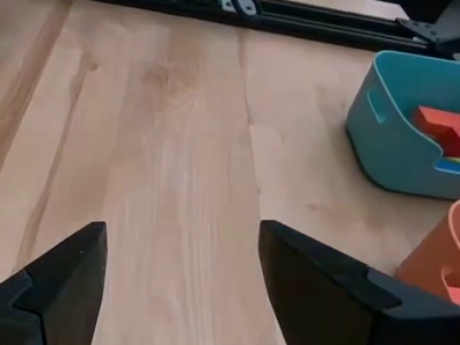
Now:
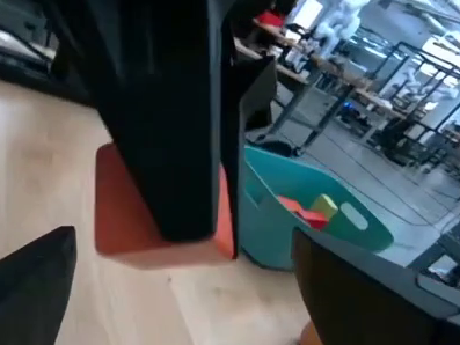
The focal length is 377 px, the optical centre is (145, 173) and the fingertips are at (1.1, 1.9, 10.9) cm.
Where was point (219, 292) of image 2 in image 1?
[313, 208]
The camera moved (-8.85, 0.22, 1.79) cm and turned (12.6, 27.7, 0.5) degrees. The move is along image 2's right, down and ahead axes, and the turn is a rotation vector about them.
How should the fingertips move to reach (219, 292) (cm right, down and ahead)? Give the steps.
Same point in image 1: (313, 208)
Lens distortion: small
With the camera's turn undone = (313, 208) rotated by (-12.6, -27.7, -0.5) degrees = (124, 289)
Parallax in x = 124 - 219 = -95 px
Pixels from centre = 124 - 145 = -21 px
Depth = (focal length × move right - pixels from centre × move ahead) / parallax = (377 × (-8.85) - (-21) × 1.79) / (-95) = (-3336.45 - (-37.59)) / (-95) = -3298.86 / (-95) = 34.7 cm
Right of the camera = (x - centre x) × depth / focal length = (219 - 145) × 34.7 / 377 = 6.8 cm
Down from the camera = (y - centre y) × depth / focal length = (292 - 173) × 34.7 / 377 = 11.0 cm
From the fingertips = (right, down, depth) - fingertips = (6.8, 11.0, 34.7) - (1.1, 1.9, 10.9) = (5.7, 9.1, 23.8) cm
If I closed now, would that point be between the fingertips? no
